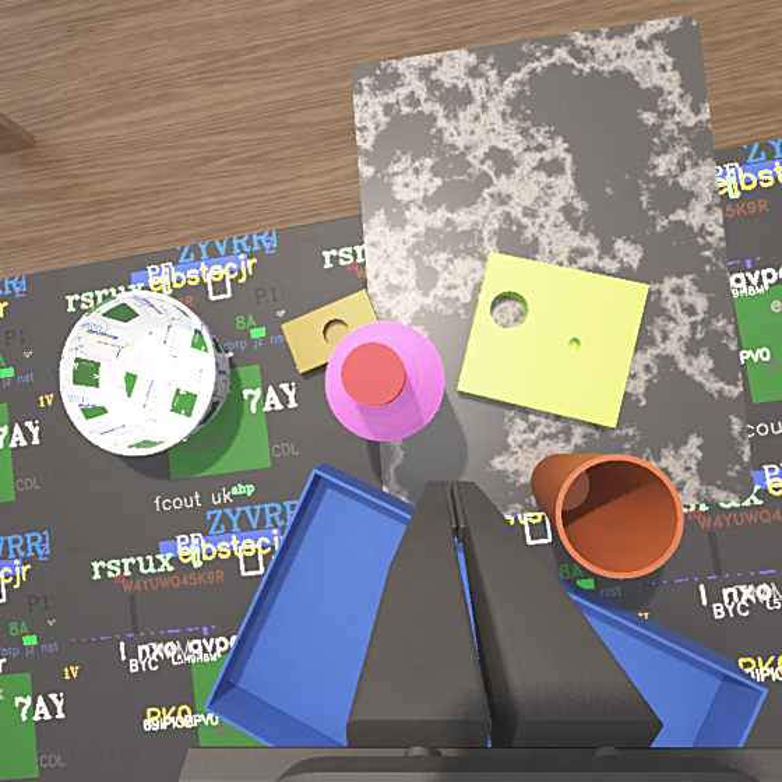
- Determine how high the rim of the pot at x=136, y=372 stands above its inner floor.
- 0.05 metres.
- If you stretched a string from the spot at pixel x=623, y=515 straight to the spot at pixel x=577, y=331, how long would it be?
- 0.14 metres.
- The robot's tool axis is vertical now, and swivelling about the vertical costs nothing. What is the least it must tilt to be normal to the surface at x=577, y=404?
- 0 degrees.
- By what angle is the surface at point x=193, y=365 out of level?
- 0 degrees.
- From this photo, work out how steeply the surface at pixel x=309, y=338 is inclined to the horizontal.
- 0 degrees.
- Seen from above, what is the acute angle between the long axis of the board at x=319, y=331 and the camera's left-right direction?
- 22 degrees.
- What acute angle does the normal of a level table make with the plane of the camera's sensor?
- 84 degrees.
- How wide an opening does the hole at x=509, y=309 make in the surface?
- 0.03 metres.
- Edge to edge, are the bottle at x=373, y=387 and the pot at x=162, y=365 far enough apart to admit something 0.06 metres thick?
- Yes.
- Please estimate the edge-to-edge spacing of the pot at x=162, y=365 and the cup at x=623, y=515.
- 0.24 metres.
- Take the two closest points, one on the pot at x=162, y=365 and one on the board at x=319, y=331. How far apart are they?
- 0.05 metres.
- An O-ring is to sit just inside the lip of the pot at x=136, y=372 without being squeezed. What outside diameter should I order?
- 0.12 metres.
